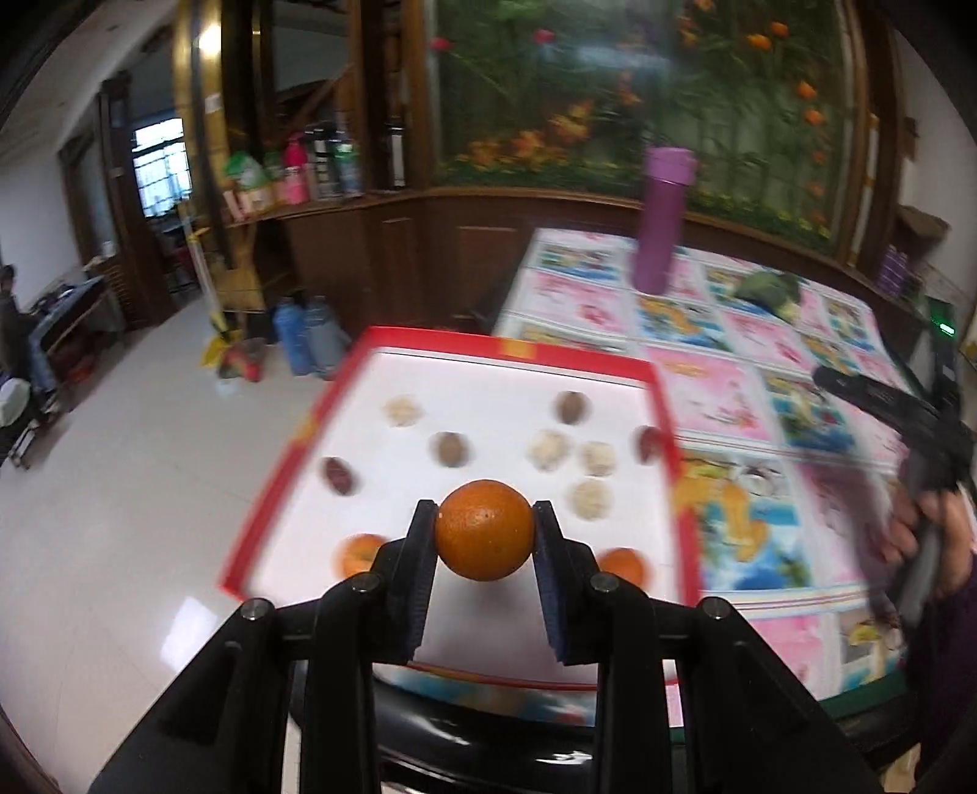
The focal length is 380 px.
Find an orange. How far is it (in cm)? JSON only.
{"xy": [483, 528], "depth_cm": 10.0}
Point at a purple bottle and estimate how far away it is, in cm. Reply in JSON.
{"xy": [670, 169], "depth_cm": 36.3}
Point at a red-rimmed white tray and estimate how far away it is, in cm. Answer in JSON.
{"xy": [490, 389], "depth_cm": 31.2}
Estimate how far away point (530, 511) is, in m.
0.112
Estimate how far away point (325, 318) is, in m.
1.434
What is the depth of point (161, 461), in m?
1.244
